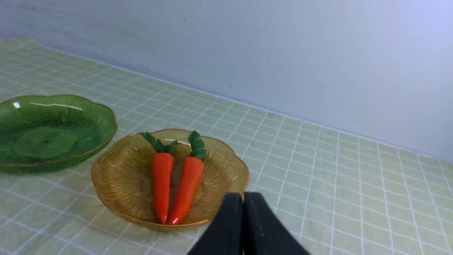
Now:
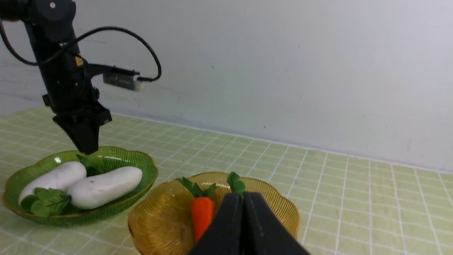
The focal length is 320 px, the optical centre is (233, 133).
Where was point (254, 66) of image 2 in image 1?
[224, 24]
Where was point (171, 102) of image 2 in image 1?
[137, 51]
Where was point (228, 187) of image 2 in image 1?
[188, 144]
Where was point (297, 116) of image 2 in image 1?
[261, 79]
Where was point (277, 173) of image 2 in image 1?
[236, 134]
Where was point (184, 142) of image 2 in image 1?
[149, 95]
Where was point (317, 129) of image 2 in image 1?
[278, 93]
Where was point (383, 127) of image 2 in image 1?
[337, 98]
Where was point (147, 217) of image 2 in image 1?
[110, 168]
